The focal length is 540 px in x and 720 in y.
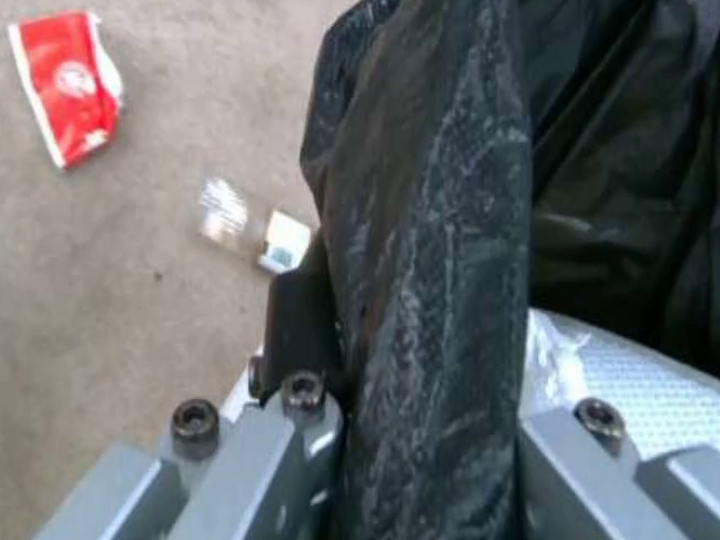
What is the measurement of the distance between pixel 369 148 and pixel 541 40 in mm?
74

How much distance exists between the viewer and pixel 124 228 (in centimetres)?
56.4

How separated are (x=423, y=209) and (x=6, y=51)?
26.65 inches

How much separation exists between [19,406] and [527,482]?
483 millimetres

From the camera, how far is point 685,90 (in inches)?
7.12

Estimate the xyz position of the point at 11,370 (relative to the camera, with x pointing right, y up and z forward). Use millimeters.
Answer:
(-311, -68, 453)

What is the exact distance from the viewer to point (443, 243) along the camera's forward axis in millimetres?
99

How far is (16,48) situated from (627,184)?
644 mm

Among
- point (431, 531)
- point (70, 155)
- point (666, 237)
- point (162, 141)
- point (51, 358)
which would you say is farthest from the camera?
point (162, 141)

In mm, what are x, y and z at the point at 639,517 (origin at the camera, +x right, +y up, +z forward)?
(38, -26, 78)

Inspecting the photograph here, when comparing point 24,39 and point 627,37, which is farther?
point 24,39

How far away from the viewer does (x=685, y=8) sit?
0.171 metres

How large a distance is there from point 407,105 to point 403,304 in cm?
3.2

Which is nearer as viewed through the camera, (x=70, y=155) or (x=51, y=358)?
(x=51, y=358)

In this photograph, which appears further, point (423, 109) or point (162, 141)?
point (162, 141)

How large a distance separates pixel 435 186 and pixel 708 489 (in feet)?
0.179

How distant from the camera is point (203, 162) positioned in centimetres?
65.3

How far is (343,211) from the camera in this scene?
0.120 m

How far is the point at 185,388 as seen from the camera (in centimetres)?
51.9

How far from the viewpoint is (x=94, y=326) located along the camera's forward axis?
504 mm

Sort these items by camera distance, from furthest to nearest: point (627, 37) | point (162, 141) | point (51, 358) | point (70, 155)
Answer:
point (162, 141), point (70, 155), point (51, 358), point (627, 37)

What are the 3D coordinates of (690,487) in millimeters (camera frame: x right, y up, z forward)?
(50, -25, 86)

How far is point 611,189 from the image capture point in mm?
195
